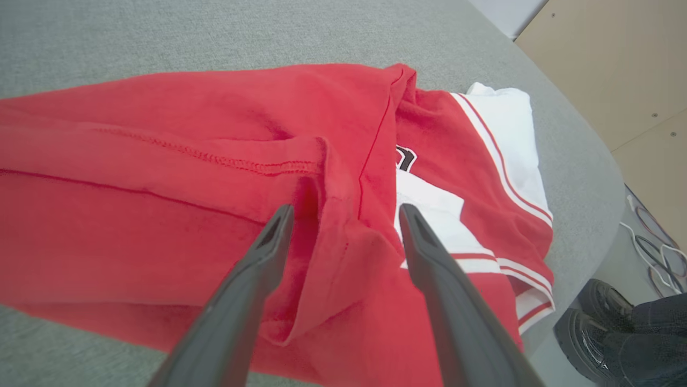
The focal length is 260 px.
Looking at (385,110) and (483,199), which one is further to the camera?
(483,199)

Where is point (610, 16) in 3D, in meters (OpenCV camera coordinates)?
(0.854, -0.610, 0.780)

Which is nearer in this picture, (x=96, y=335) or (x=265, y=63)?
(x=96, y=335)

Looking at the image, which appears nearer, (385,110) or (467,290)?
(467,290)

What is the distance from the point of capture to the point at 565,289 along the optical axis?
0.224m

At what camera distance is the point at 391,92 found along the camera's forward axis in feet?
0.624

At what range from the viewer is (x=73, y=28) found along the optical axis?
159 millimetres

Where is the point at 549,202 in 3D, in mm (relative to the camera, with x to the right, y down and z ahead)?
(210, -3, 265)

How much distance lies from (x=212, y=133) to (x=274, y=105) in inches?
1.64

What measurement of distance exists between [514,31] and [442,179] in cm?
116.2

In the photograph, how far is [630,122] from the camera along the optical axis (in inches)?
33.75

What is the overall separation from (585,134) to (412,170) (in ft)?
1.097

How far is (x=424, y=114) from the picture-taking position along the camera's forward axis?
0.213m

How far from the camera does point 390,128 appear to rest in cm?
17.7

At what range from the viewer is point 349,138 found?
0.169 m

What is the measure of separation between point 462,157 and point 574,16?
1.119 metres

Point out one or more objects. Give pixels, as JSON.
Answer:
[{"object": "garment", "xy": [160, 160]}]

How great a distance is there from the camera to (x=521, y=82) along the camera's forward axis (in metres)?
0.346
